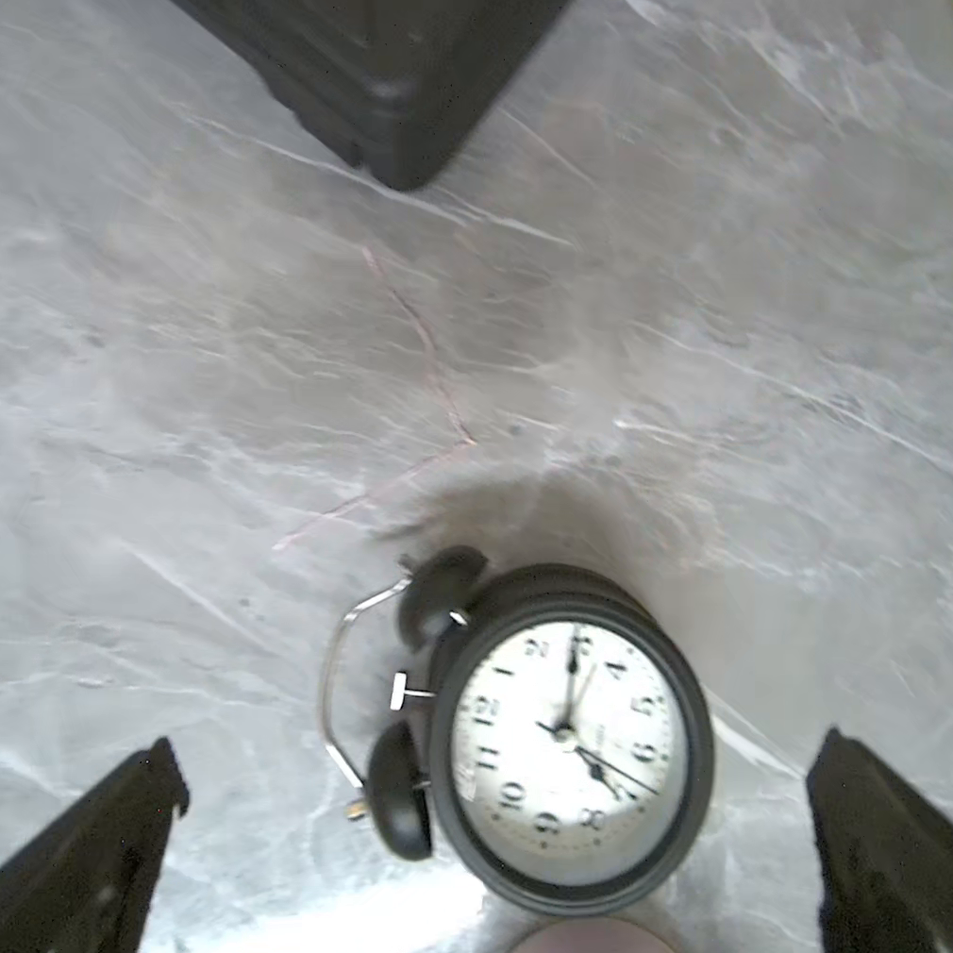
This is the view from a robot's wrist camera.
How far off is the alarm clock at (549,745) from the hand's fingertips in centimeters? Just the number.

10.4

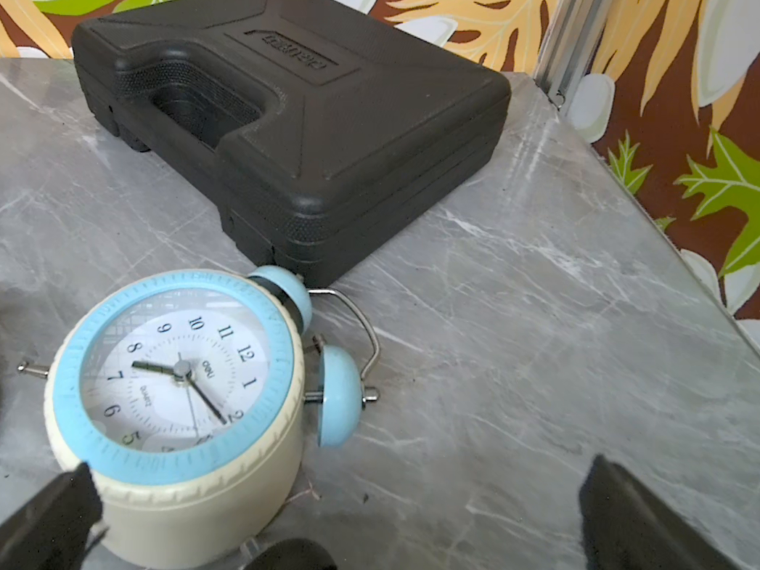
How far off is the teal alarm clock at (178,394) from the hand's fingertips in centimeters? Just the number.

8.6

